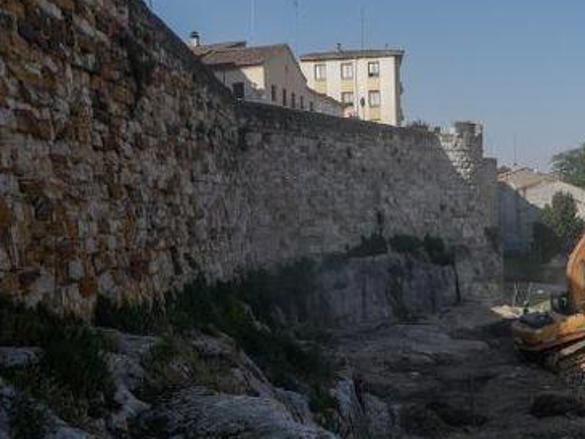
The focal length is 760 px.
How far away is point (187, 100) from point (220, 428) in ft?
22.1

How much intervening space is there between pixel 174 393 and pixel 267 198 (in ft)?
48.2

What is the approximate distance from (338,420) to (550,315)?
1198cm

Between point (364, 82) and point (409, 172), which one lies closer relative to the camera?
point (409, 172)

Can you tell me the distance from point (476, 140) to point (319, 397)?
24.1 metres

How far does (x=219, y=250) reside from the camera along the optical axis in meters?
11.8

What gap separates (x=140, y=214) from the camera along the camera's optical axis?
8179 millimetres

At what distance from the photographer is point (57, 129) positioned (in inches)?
253

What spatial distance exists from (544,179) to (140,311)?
2144 inches

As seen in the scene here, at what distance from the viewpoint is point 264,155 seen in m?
20.2

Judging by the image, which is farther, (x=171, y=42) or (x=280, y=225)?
(x=280, y=225)

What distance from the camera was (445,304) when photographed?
27099mm

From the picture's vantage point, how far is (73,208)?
6542mm

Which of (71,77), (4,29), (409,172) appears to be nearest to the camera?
(4,29)

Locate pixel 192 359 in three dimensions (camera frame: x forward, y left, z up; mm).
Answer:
(6365, 797, -1146)

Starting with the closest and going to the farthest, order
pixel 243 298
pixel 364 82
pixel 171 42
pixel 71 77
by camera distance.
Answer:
pixel 71 77, pixel 171 42, pixel 243 298, pixel 364 82

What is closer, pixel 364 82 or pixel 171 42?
pixel 171 42

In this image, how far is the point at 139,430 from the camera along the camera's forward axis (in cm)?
475

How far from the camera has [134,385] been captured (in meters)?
5.29

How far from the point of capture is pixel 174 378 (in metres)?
5.66

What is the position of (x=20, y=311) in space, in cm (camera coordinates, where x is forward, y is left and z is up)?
(536, 174, -62)

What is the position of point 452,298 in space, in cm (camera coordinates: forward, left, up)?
(2764, -592, -291)

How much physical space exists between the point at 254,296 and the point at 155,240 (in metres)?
5.16
